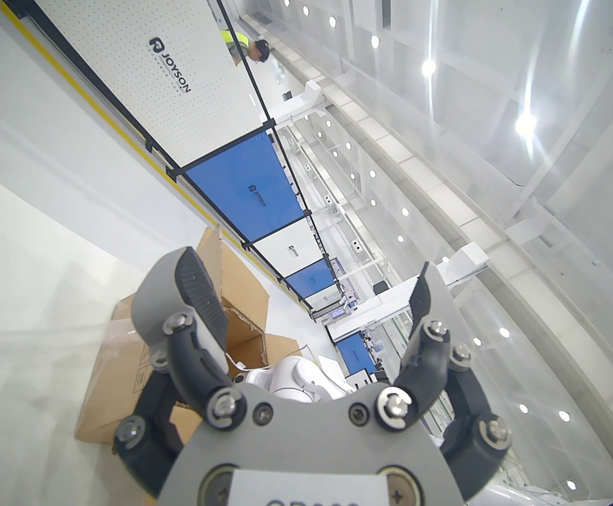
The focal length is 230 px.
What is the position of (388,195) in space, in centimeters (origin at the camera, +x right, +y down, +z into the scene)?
(311.7, -235.8, 936.3)

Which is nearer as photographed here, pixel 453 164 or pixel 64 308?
pixel 64 308

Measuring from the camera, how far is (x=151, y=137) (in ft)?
6.293

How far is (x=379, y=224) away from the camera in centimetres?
1017.7

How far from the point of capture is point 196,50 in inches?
62.69

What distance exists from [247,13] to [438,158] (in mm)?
13395

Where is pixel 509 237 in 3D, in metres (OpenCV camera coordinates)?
(5.904, -0.455, 6.593)

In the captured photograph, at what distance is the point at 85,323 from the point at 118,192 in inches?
56.86

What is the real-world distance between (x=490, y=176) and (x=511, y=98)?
7.043 ft

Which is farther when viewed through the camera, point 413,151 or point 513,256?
point 413,151

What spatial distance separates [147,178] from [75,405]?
199.1 cm

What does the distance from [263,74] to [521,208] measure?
40.691 ft

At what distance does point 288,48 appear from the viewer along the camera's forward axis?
12.017 meters

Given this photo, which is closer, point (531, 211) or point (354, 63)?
point (531, 211)

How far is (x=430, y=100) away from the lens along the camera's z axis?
752.2 centimetres

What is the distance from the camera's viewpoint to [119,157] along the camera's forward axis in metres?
1.578

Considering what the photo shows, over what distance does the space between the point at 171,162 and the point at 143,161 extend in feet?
1.021

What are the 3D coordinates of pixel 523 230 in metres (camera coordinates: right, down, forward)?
(6.341, -0.675, 6.566)

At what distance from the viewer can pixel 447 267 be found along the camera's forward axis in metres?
7.213

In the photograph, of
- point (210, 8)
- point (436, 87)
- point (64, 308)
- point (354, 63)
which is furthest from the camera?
point (354, 63)

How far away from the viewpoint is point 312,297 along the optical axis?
6035mm

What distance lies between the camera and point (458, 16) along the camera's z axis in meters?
5.701

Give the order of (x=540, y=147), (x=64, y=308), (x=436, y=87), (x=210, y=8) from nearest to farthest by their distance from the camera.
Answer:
(x=64, y=308)
(x=210, y=8)
(x=540, y=147)
(x=436, y=87)
